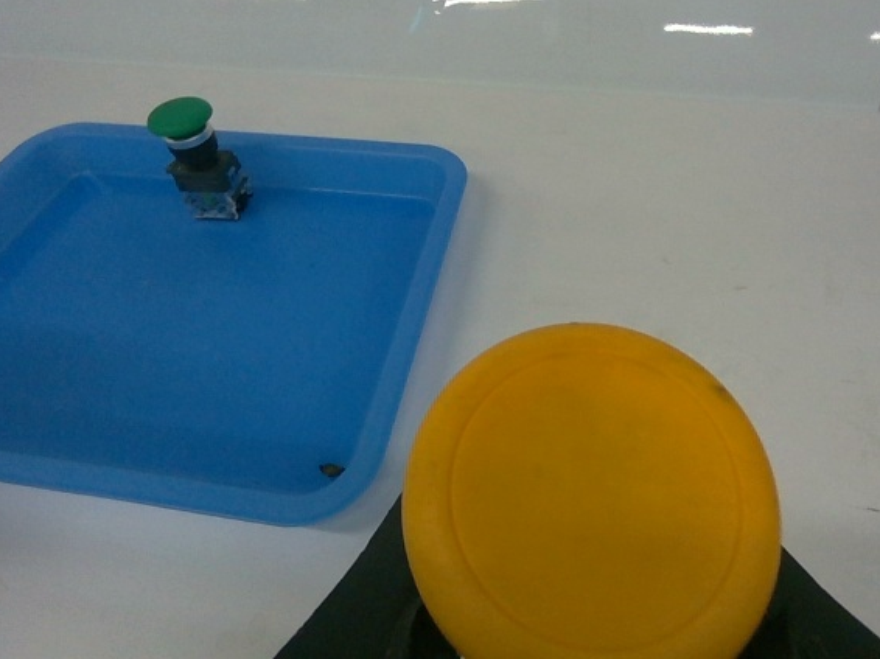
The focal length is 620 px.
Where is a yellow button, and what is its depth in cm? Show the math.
Position in the image: (591, 504)
Edges: (403, 491), (776, 491)
Size in the image = 776 - 403 = 373 px
Actual size ~ 3.9 cm
Distance = focal length * actual size / size in the image = 620 * 3.9 / 373 = 6.5 cm
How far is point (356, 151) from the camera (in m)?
0.419
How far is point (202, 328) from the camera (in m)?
0.364
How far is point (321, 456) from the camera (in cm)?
30.8
